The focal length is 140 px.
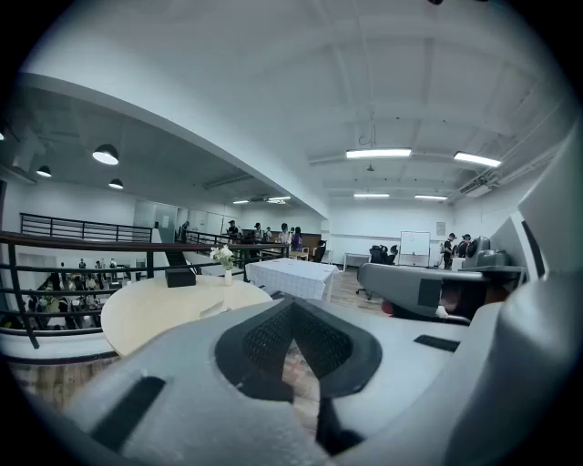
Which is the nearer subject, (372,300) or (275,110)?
(275,110)

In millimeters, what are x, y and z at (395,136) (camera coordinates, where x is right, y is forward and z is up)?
(2011, 1964, 1818)

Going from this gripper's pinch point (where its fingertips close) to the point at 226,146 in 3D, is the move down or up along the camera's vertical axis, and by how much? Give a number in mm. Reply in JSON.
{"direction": "up", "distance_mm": 938}

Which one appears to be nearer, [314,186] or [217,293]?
[217,293]

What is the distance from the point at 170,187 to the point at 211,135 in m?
4.584

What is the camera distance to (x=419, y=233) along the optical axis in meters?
3.918

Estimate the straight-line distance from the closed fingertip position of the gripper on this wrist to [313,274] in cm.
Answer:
141.5

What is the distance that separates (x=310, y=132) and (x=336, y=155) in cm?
97.9

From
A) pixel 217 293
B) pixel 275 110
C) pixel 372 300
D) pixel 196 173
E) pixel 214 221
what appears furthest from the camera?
pixel 214 221

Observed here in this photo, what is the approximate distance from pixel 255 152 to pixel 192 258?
174.14 inches

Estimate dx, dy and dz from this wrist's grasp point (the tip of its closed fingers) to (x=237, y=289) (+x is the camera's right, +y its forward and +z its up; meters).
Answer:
(-0.390, 0.785, -0.365)

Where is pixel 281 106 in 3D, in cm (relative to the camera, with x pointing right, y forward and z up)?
(-15.1, 176.7, 200.0)

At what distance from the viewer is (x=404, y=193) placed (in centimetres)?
405.9

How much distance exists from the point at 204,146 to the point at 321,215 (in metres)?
3.984

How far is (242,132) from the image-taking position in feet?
4.577

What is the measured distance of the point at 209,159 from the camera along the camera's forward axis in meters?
3.326

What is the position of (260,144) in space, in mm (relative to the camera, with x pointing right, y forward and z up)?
(-431, 1692, 1199)

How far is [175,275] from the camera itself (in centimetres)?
70.6

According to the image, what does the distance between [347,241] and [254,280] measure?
433.8cm

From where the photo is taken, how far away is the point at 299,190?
9.503 ft

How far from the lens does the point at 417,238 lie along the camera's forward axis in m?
3.948

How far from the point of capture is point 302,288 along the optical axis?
1.300 metres

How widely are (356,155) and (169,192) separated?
18.907ft

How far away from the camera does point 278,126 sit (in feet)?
6.579

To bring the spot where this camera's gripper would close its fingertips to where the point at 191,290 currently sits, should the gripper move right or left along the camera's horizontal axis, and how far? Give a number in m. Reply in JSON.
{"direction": "left", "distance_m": 0.641}

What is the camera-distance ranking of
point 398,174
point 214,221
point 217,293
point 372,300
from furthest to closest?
point 214,221
point 398,174
point 372,300
point 217,293

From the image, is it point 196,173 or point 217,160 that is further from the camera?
point 196,173
